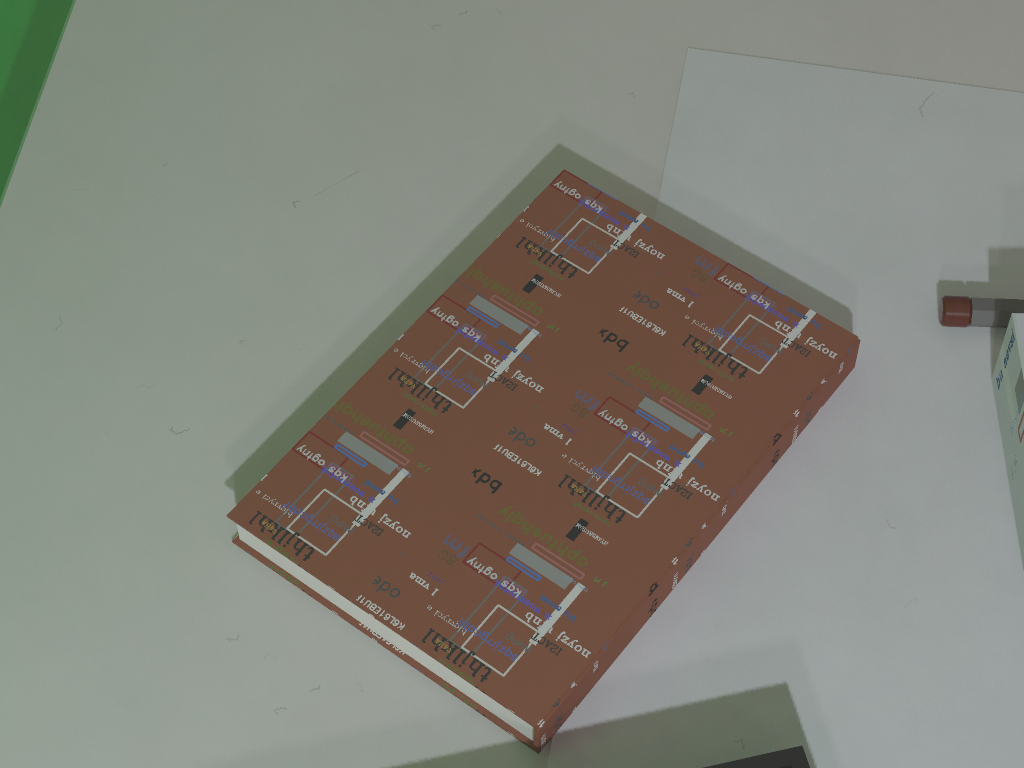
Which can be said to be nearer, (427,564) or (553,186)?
(427,564)

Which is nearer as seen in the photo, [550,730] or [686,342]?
[550,730]

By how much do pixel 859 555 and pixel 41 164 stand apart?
0.33 metres

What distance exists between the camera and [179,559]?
0.68 m

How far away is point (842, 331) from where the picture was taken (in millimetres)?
709

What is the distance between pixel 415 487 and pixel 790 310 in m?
0.14

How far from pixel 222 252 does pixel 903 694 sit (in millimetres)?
280

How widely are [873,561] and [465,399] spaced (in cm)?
14.0

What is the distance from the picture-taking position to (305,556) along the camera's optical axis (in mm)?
660

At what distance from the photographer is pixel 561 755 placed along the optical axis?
64.0cm

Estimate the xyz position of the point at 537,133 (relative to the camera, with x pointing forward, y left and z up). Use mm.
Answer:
(783, -9, 92)

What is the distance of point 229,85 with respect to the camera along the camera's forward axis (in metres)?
0.80

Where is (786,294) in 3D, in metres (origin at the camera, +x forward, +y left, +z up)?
(0.739, -0.095, 0.031)

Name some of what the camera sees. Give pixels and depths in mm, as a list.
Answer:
- book (545,454): 682 mm

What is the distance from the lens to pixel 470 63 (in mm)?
803

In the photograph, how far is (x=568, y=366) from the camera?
0.70m

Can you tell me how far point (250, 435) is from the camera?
70.7cm

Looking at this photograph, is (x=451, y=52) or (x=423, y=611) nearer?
(x=423, y=611)
